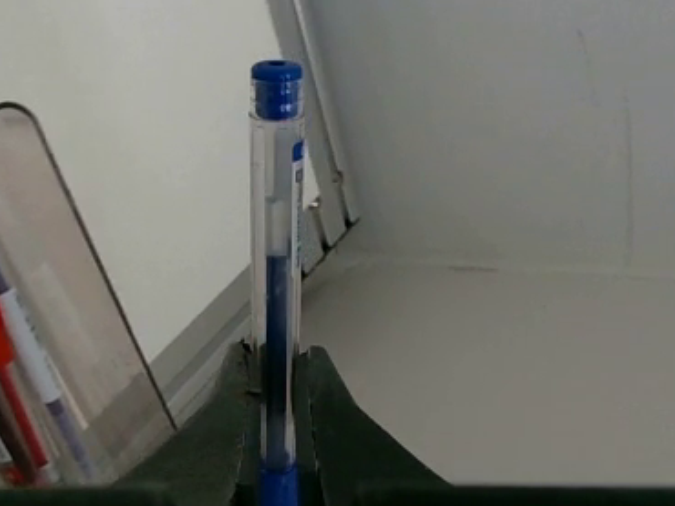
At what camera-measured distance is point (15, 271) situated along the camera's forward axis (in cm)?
24.7

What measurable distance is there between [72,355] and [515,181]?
10.86 inches

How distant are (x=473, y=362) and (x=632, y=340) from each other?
0.084m

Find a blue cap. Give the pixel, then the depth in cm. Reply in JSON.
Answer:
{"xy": [278, 92], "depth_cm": 11.1}

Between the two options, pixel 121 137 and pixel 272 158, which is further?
pixel 121 137

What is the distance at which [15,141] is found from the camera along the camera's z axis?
9.85 inches

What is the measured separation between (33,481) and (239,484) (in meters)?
0.204

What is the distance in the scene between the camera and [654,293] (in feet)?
1.367

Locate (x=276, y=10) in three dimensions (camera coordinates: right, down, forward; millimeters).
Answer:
(-33, -130, 385)

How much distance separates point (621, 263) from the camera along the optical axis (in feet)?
1.412

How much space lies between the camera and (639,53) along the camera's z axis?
0.362 meters

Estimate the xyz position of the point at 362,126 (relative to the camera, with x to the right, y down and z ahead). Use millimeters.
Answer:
(15, -80, 462)

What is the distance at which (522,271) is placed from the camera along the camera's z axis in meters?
0.464

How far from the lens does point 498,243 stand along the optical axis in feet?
1.523

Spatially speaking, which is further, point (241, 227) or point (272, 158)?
point (241, 227)

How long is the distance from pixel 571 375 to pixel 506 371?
0.034 metres

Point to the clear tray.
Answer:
(68, 247)

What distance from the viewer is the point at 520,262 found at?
18.21 inches

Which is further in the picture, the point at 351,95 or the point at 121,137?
the point at 351,95
